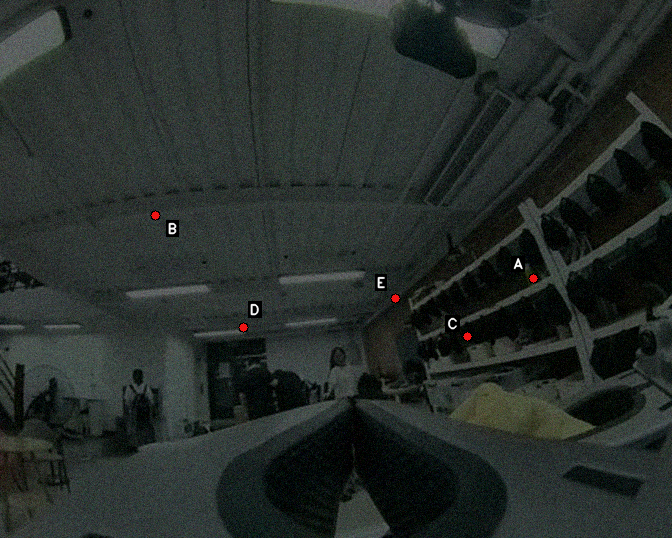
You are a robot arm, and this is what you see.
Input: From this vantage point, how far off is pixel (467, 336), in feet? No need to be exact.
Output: 7ft.
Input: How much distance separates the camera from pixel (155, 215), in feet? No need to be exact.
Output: 7ft.
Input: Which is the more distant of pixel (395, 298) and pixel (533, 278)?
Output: Pixel (395, 298).
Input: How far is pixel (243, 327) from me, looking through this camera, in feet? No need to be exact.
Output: 15ft.
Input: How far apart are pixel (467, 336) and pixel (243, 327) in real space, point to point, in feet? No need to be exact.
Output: 14ft.
